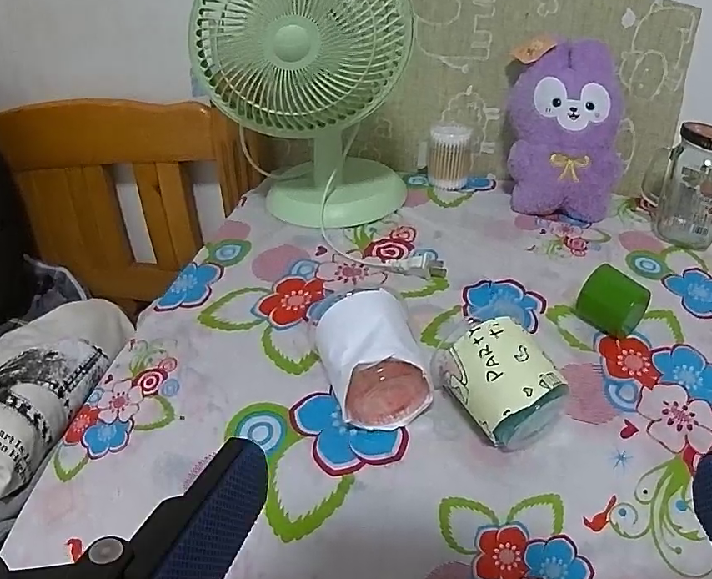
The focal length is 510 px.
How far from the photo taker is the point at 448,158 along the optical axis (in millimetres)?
624

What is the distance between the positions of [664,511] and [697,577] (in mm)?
52

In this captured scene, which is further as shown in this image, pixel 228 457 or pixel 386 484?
pixel 386 484

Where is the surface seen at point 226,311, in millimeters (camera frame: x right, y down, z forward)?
(-120, 20, 460)

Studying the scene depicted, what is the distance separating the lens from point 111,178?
31.32 inches

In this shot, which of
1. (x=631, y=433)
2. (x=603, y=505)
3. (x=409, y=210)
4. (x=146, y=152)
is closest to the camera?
(x=603, y=505)

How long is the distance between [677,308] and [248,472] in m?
0.454

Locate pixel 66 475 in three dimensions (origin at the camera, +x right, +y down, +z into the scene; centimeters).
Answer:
(-21.8, 12.8, 31.2)

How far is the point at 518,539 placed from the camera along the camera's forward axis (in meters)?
0.261

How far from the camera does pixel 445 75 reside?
24.19 inches

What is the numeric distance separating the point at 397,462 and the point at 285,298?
0.205 m

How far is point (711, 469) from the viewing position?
0.086 meters

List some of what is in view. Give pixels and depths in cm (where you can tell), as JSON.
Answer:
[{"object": "small green cup", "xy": [612, 299], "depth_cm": 37.9}, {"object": "purple plush toy", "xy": [569, 132], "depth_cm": 52.2}, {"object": "white-sleeved cup", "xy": [374, 361], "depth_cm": 30.7}, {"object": "pale yellow-sleeved cup", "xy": [508, 382], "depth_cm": 28.7}, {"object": "glass jar", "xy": [698, 194]}, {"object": "wooden chair", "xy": [97, 190], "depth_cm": 80.0}]

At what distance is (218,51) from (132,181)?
0.418 m

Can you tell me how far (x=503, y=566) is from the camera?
0.248 m

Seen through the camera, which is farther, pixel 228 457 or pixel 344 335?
pixel 344 335

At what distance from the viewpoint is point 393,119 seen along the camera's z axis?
0.665 meters

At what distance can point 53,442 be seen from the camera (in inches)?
18.72
